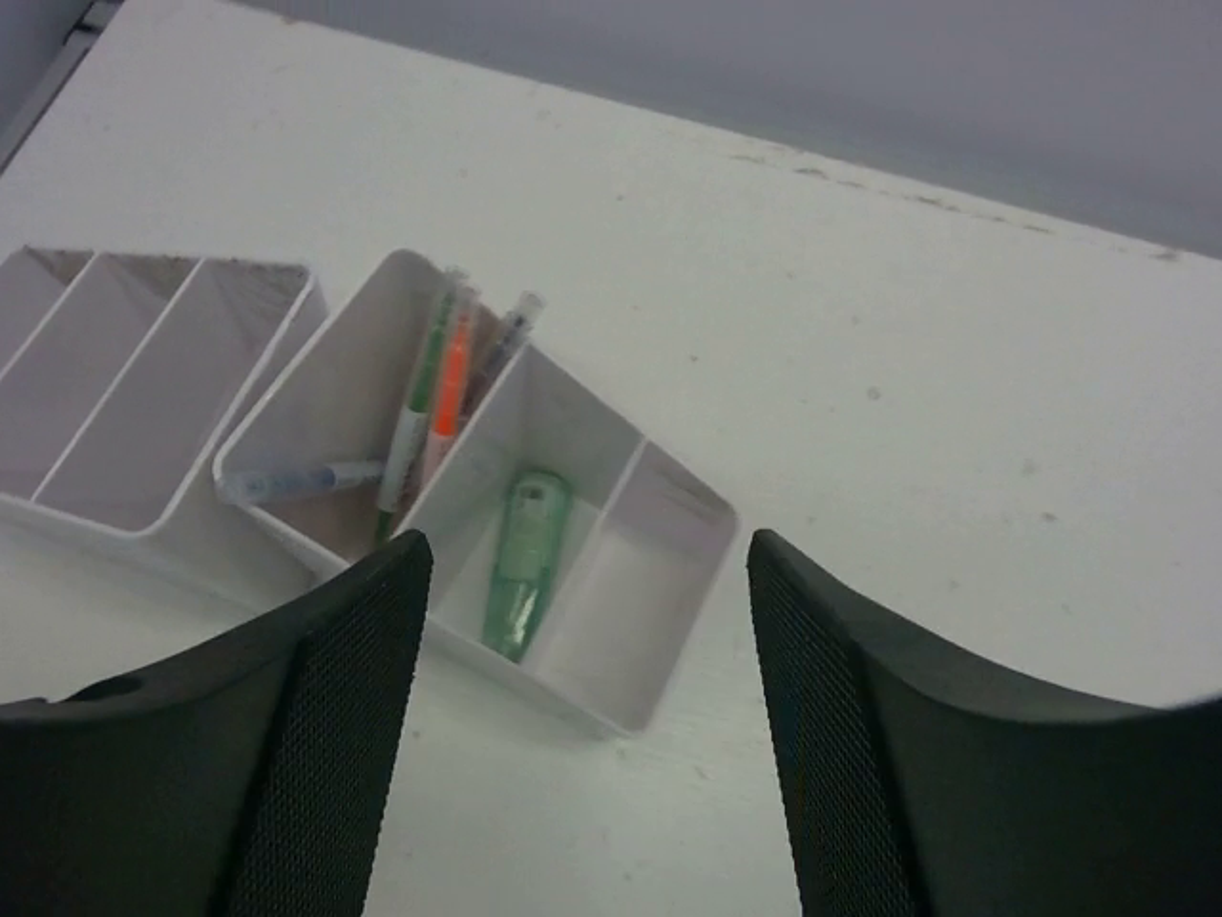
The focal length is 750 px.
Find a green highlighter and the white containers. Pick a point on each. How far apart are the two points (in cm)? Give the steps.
Green highlighter: pixel (520, 564), depth ≈ 32.0 cm
White containers: pixel (659, 501), depth ≈ 29.3 cm
Gap in the image plane ≈ 6.5 cm
Depth gap = 32.0 - 29.3 = 2.7 cm
Straight-line distance = √(gap in the image plane² + depth gap²) = √(6.5² + 2.7²) = 7.0 cm
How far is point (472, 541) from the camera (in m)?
0.317
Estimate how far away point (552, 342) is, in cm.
38.1
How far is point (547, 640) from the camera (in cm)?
31.6
